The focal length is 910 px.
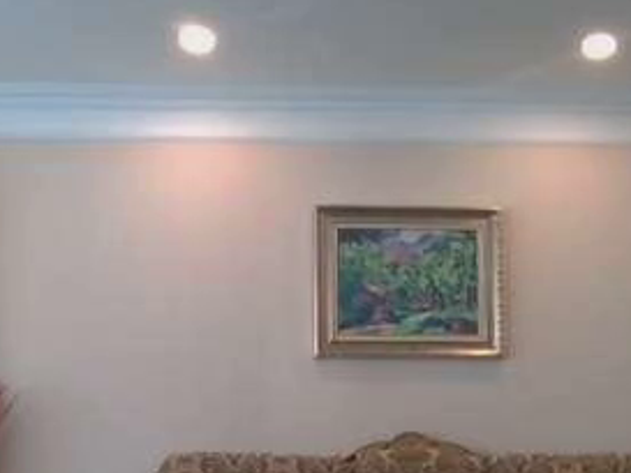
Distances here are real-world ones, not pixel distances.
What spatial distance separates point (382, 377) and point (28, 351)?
4.535 ft

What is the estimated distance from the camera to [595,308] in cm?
373.3

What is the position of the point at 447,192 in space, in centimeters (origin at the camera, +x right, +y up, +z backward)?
(52.7, 16.5, -379.5)

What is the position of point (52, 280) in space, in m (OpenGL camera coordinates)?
(-1.034, -0.175, -3.526)

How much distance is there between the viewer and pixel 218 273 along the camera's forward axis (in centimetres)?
360.7

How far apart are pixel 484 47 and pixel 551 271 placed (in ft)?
3.048

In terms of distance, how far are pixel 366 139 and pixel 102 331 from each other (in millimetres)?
1317

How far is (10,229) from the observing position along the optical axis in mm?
3561

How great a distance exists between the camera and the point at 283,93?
377.9 centimetres

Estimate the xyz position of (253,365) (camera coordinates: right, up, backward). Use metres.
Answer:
(-0.247, -0.510, -3.525)

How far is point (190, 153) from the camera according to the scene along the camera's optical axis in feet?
12.216

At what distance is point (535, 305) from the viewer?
3710mm

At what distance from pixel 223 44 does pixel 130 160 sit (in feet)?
2.046

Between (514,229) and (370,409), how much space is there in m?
0.944

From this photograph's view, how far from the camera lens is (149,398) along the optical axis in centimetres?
344.7

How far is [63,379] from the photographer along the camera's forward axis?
3.429 meters

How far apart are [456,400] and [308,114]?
129.5 centimetres

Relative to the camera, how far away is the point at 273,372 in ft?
11.570
